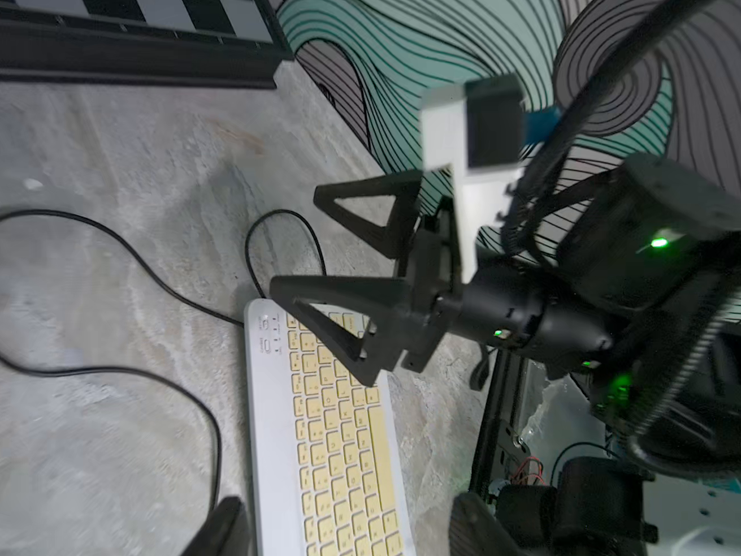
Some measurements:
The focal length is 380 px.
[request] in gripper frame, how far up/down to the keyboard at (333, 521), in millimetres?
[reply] down: 201
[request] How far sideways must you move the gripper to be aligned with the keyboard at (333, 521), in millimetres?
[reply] left: 11
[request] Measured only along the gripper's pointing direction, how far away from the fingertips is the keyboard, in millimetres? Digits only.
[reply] 134
